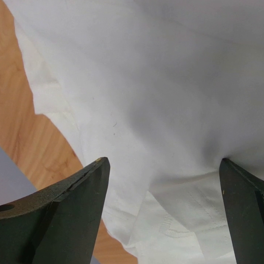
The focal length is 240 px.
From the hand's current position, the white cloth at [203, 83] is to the right.
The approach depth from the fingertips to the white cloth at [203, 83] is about 2.3 cm.
